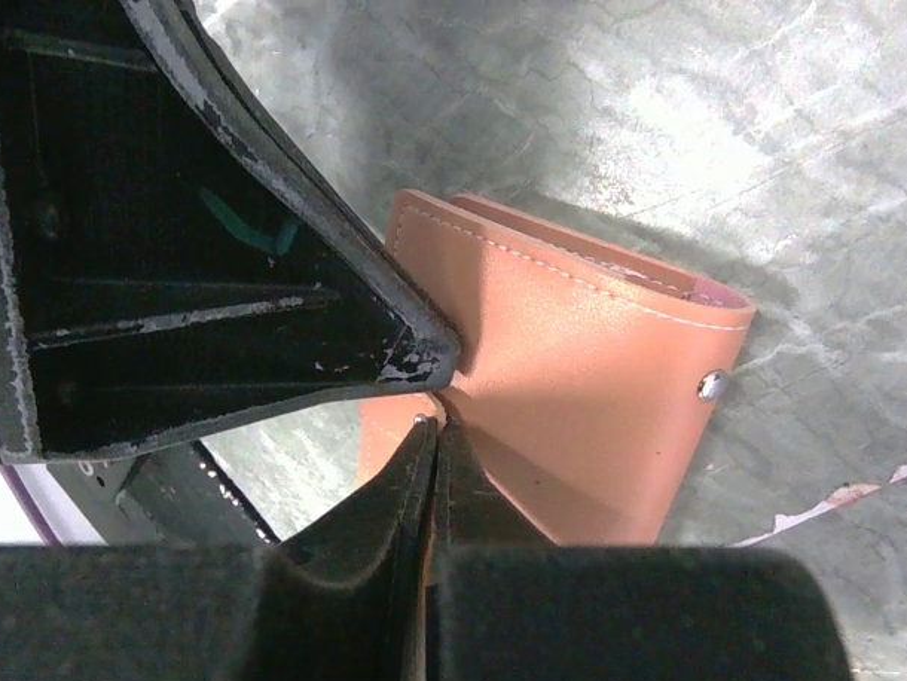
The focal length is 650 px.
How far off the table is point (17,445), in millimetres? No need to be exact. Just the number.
96
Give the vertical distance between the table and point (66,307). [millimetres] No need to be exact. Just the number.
84
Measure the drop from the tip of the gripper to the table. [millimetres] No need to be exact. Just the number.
25
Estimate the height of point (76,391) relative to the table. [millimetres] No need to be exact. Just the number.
82
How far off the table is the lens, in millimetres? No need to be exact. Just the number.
130
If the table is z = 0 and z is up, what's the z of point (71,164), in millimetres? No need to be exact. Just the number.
78
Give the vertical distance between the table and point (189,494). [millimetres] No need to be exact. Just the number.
0
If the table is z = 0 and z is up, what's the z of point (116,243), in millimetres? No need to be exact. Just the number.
74
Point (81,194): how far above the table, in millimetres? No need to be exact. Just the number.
78
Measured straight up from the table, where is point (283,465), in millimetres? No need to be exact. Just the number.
0
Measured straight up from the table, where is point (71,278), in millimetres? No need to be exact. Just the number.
80
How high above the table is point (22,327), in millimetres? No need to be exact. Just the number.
93
